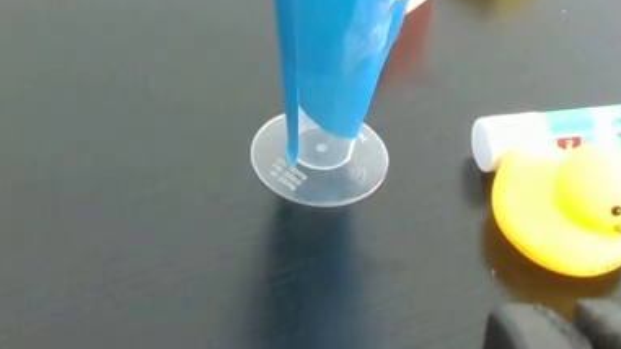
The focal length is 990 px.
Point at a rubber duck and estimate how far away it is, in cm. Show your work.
Location: (569, 207)
Edges: (569, 150), (576, 277)
Size in pixels = √((576 - 569)² + (277 - 150)²) = 127 px
Physical size ≈ 4.1 cm
Depth = focal length × physical size / size in pixels = 990 × 4.1 / 127 = 32.0 cm
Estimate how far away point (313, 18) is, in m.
0.31
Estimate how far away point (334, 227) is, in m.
0.35
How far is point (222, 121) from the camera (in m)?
0.40
